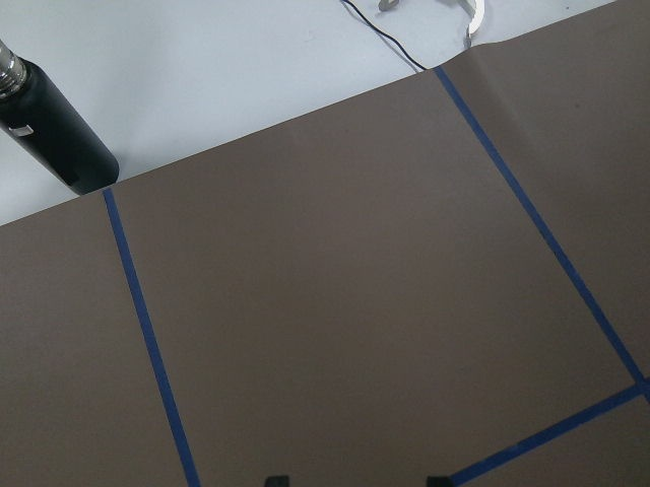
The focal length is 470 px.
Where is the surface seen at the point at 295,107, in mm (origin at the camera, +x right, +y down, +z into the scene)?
(-42, -194, 658)

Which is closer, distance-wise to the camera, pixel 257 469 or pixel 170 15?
pixel 257 469

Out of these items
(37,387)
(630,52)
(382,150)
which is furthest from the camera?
(630,52)

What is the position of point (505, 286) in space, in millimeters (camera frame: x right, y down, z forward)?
(176, 40, 462)

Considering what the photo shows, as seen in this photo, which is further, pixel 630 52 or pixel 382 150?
pixel 630 52

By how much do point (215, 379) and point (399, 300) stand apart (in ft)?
0.618

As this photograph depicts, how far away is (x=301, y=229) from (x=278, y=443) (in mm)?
205

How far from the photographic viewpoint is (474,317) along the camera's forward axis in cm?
45.2

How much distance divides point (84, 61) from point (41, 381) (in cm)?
48.2

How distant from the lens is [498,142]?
52.0 centimetres

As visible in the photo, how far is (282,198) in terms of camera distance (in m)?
0.500

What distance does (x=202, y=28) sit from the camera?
2.332 feet

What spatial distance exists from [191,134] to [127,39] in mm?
205

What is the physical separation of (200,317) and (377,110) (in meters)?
0.298

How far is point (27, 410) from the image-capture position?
0.428 m

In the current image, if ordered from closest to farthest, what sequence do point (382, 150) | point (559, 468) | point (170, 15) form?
point (559, 468)
point (382, 150)
point (170, 15)

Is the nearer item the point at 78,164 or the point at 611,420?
the point at 611,420

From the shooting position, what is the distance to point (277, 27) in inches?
27.94

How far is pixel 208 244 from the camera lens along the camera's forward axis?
0.482 m

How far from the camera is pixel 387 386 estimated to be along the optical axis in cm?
43.1

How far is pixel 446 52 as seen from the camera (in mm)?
690

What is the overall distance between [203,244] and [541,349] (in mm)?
343

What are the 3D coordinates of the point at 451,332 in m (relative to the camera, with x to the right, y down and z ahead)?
(0.119, 0.082, 0.447)
